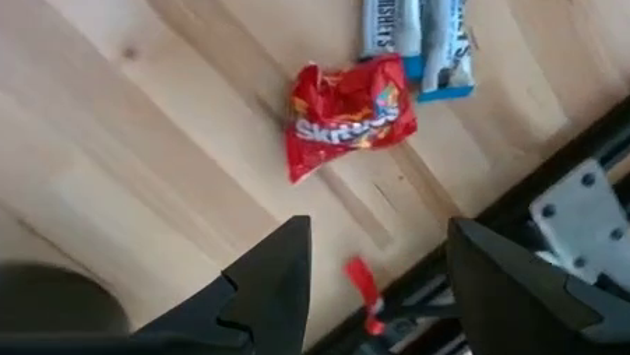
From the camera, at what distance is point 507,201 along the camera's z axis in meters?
0.284

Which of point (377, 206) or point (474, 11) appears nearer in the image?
point (474, 11)

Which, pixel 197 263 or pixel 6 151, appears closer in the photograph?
pixel 6 151

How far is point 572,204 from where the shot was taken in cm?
27.0

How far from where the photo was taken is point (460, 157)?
272 millimetres

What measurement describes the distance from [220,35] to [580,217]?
239mm

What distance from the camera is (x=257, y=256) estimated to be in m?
0.084

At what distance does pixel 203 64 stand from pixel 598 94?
237mm

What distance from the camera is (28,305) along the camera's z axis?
23.2 cm

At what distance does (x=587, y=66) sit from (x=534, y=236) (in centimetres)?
10.8

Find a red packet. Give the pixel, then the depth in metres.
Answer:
(351, 116), 0.221 metres

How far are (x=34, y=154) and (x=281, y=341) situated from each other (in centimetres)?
20.7

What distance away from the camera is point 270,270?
7.8 cm

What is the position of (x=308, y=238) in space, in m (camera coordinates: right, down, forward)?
(-0.001, 0.013, 0.097)

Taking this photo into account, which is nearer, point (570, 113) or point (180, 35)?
point (180, 35)

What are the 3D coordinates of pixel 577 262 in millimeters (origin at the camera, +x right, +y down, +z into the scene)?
(175, 56, 289)

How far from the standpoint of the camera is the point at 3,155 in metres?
0.229

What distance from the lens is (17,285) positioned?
250 mm
